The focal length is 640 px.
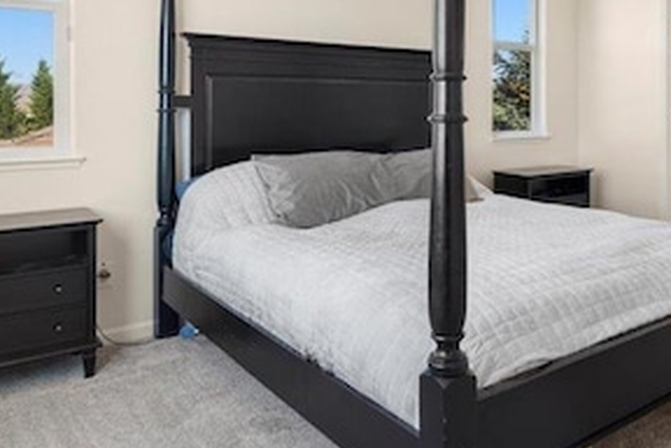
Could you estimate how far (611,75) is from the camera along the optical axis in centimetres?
470

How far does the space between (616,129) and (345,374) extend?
3.75 meters

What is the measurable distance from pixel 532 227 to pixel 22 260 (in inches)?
87.7

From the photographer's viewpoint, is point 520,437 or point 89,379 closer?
point 520,437

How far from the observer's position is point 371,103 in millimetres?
3863

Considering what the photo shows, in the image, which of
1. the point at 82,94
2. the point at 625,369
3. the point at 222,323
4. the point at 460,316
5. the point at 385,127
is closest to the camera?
the point at 460,316

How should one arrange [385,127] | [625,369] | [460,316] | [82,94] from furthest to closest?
[385,127]
[82,94]
[625,369]
[460,316]

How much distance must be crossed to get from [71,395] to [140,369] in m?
0.30

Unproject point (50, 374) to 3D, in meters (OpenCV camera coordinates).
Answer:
(-1.17, 0.60, 3.17)

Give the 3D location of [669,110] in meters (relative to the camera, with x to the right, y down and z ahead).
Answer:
(2.50, -0.83, 4.36)

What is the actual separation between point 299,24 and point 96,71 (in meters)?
1.10

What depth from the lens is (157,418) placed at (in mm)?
2709

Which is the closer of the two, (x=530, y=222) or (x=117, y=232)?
(x=530, y=222)

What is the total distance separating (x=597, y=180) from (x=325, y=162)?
279cm

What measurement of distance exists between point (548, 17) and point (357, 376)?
12.8ft

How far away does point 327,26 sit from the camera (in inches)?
151

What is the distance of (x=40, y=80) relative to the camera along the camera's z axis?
10.7 feet

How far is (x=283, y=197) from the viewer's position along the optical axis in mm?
3020

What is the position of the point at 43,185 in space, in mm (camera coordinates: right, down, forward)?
(-1297, -212, 3266)

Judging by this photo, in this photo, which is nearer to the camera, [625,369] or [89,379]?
[625,369]

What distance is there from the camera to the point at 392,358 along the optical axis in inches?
68.4

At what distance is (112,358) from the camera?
3.34m

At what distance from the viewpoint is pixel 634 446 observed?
2.19 metres
